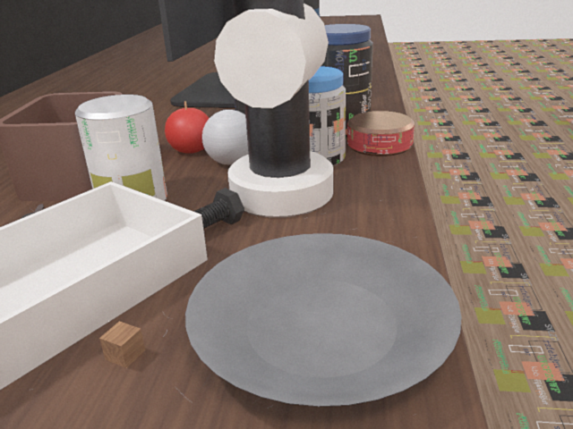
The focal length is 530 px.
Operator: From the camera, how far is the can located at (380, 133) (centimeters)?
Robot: 65 cm
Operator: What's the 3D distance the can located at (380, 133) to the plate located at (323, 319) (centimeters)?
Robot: 33 cm
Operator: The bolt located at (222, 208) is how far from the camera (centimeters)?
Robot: 51 cm
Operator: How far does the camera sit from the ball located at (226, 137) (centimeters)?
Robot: 62 cm
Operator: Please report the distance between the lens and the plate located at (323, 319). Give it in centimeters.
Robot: 38 cm
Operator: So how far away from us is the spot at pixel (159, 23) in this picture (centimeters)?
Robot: 182 cm
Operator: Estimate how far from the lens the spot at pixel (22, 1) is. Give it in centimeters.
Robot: 107 cm
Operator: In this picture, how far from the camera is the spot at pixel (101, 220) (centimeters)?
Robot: 51 cm
